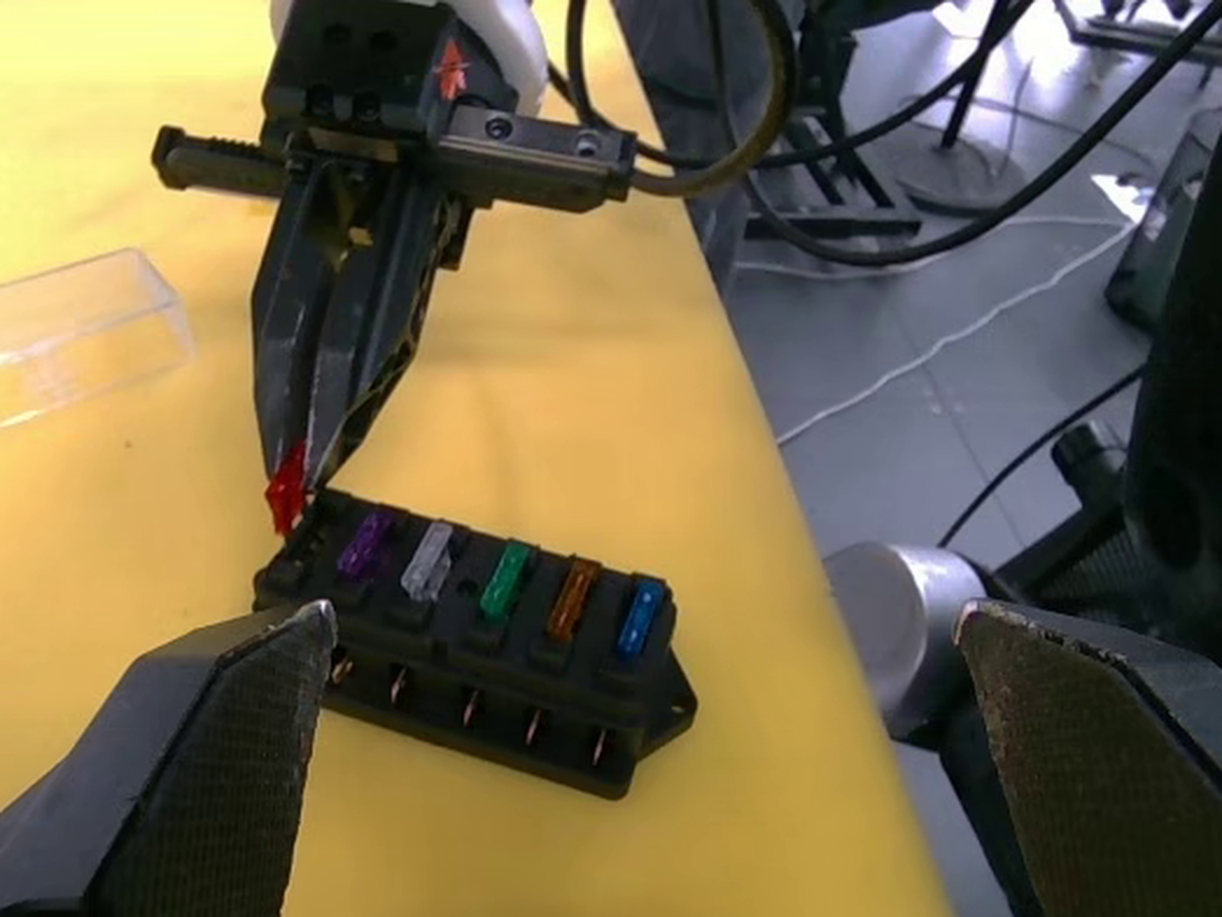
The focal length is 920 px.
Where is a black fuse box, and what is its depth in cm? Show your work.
Pixel: (572, 712)
Edges: (264, 571), (695, 708)
Span in the image = √((695 - 264)² + (708 - 571)²) = 452 px
Real span ≈ 10.3 cm
Distance = focal length · real span / span in the image = 920 · 10.3 / 452 = 21.0 cm
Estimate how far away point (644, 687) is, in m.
0.192
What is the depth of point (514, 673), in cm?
19.3
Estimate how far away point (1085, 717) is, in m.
0.079
